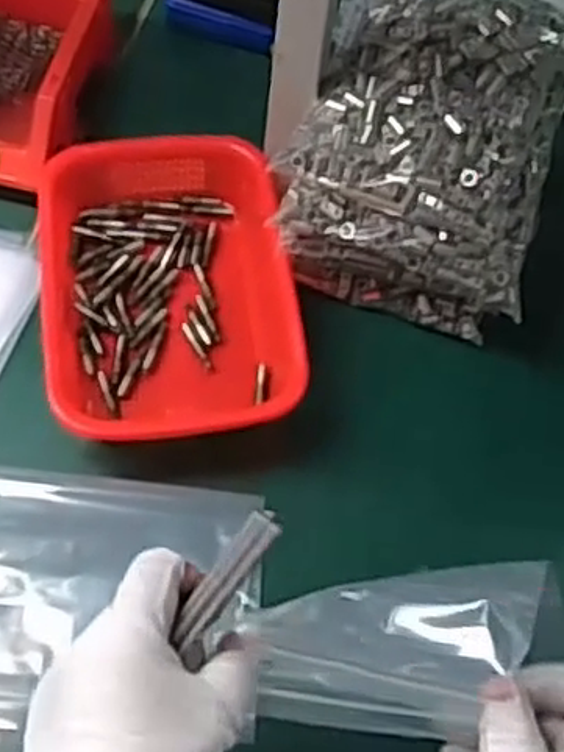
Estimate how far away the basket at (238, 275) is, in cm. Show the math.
Edge pixels: (168, 137), (168, 441)
Physical size ~ 20.0 cm
Size in pixels = 441 - 137 = 304 px
Focal length ~ 1020 px
Distance = focal length * physical size / size in pixels = 1020 * 20.0 / 304 = 67.1 cm
